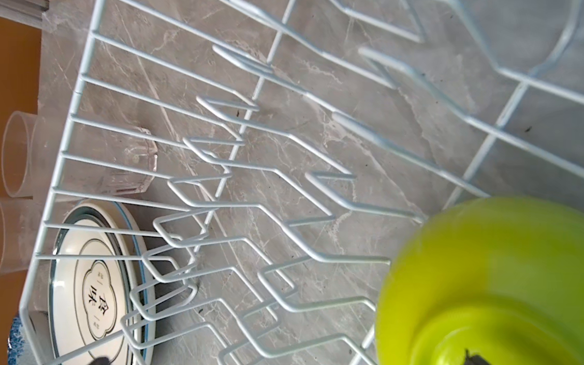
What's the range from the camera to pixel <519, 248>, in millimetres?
around 118 millimetres
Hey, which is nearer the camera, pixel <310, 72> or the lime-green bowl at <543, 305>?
the lime-green bowl at <543, 305>
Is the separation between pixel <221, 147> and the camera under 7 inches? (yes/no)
no
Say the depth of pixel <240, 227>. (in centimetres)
around 28.7 centimetres
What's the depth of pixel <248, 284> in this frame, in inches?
around 10.9 inches
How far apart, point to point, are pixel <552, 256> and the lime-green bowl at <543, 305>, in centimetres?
around 1.6 centimetres
